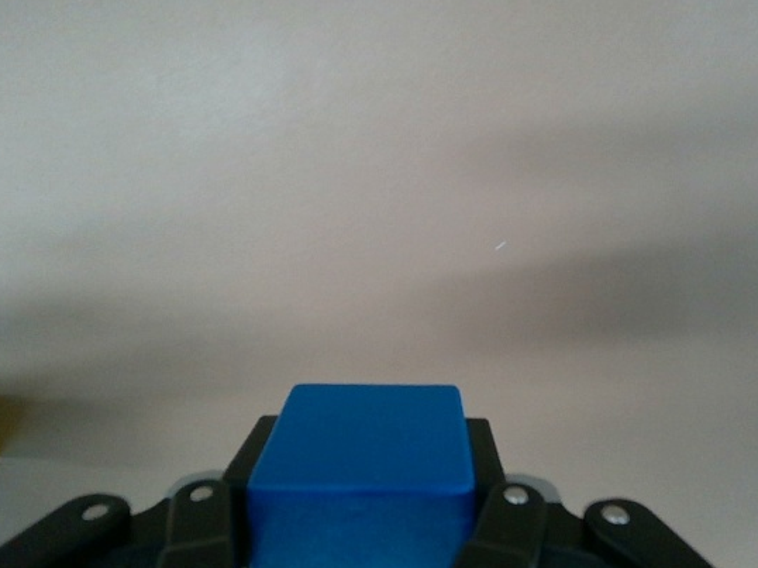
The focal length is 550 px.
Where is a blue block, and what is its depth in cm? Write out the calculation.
Pixel: (361, 498)
Endpoints: (248, 485), (474, 485)
Apparent size = 474 - 248 = 226 px
Physical size ~ 4.8 cm
Distance = focal length * physical size / apparent size = 550 * 4.8 / 226 = 11.7 cm
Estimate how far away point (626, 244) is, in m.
0.334
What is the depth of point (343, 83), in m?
0.324
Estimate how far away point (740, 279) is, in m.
0.333
